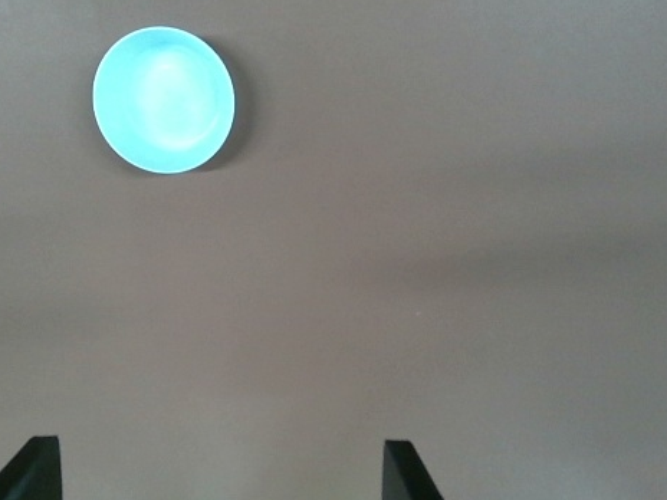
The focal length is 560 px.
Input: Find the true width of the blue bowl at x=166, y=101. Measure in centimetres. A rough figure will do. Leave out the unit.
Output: 12
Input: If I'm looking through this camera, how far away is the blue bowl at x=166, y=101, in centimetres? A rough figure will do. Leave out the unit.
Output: 50
